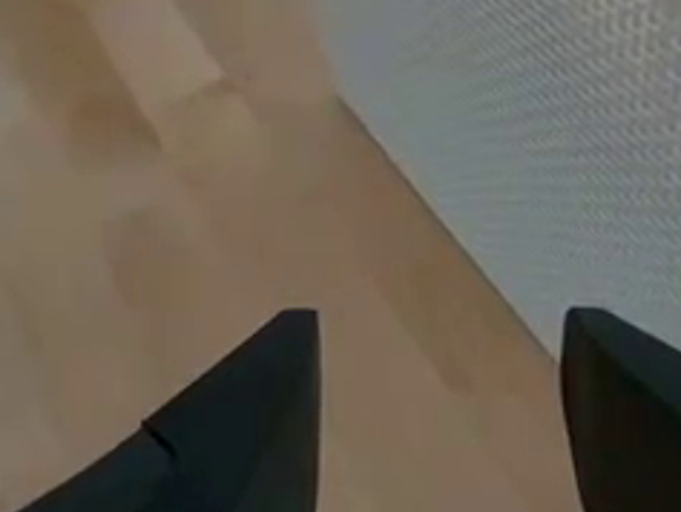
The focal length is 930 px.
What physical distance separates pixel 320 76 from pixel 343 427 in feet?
0.598

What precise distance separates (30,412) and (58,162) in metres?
0.129

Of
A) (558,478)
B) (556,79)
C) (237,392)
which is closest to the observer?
(237,392)

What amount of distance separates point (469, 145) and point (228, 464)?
0.233m

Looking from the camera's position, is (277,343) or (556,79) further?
(556,79)

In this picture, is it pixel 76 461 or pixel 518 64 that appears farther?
pixel 76 461

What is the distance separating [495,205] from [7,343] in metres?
0.204

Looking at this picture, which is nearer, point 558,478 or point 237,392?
point 237,392

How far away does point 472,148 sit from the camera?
11.43 inches

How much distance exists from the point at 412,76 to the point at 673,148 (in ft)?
0.461

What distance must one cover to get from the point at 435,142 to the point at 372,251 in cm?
6.9

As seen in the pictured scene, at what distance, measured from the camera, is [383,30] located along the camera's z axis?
31.2cm

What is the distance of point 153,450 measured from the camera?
0.072 metres

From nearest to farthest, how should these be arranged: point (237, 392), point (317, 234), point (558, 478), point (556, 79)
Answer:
point (237, 392) → point (556, 79) → point (558, 478) → point (317, 234)

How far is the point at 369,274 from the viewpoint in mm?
370

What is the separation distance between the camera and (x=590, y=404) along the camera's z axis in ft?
0.315

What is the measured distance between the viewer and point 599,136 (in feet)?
0.676

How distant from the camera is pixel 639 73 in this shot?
0.578 ft

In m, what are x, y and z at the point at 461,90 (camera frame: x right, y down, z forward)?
(0.036, -0.049, 0.275)

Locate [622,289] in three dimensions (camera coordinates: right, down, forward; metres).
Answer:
(0.073, 0.008, 0.240)

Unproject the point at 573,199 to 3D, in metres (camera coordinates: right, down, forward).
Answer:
(0.060, -0.015, 0.239)

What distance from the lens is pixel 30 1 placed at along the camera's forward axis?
1.674 feet

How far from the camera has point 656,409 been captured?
0.080m
